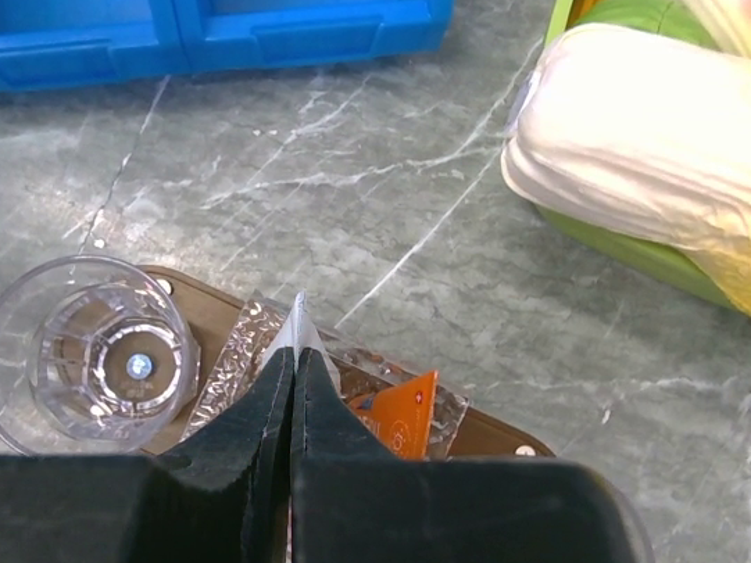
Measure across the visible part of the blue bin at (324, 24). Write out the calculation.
Actual span ≈ 15.1 cm
Edges: (178, 18), (450, 18)
Apparent span = 450 - 178 = 272 px
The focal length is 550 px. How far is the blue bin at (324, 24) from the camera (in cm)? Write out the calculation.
Depth = focal length × actual span / apparent span = 550 × 15.1 / 272 = 30.5 cm
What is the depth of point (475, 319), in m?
0.338
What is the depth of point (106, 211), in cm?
34.2
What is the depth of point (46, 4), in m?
0.357
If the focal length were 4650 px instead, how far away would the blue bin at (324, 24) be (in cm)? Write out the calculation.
Depth = focal length × actual span / apparent span = 4650 × 15.1 / 272 = 258.1 cm
